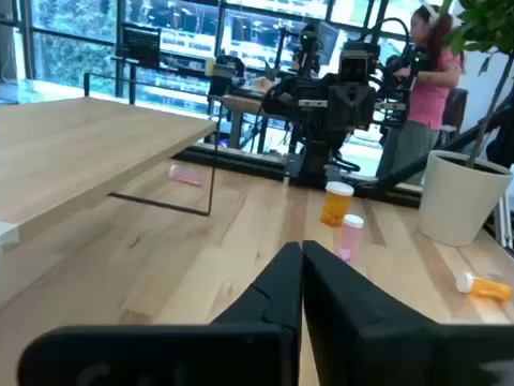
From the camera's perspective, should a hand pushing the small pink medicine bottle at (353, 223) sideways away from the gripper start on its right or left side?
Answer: left
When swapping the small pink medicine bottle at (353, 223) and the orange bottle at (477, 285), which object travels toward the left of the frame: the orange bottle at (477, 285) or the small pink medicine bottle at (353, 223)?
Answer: the orange bottle
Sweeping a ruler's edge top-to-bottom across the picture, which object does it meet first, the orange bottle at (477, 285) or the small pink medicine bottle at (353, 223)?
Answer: the small pink medicine bottle
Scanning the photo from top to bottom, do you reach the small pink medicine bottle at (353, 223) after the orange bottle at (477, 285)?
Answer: no
